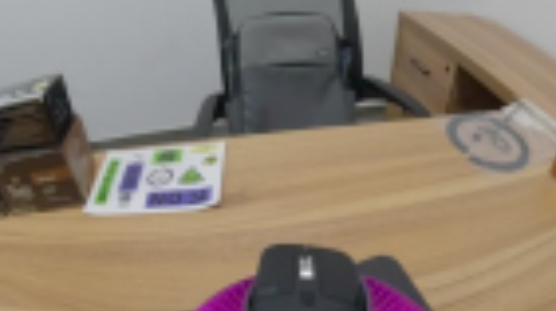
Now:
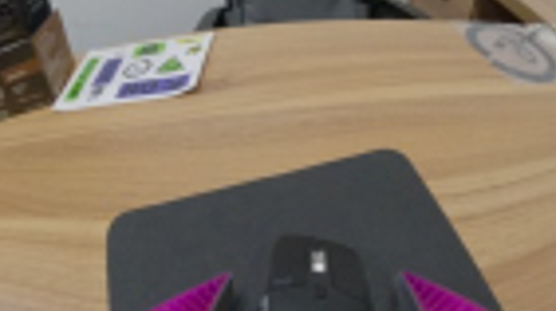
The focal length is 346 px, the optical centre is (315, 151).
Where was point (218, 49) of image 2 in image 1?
[232, 160]
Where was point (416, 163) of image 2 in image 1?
[404, 264]
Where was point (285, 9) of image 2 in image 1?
[280, 100]
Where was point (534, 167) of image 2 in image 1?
[502, 255]
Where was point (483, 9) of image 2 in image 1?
[462, 87]
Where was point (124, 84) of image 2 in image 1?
[150, 193]
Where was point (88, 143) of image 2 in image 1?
[128, 251]
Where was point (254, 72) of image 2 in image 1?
[267, 186]
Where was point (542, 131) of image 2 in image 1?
[511, 221]
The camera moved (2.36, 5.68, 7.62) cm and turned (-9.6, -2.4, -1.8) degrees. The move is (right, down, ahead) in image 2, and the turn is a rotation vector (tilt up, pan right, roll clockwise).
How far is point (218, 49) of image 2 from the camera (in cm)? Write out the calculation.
In image 1: (232, 160)
Lens distortion: too large to triangulate
Estimated depth ≈ 41.2 cm
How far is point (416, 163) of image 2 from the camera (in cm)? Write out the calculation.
In image 1: (404, 264)
Lens distortion: too large to triangulate
Estimated depth ≈ 28.9 cm
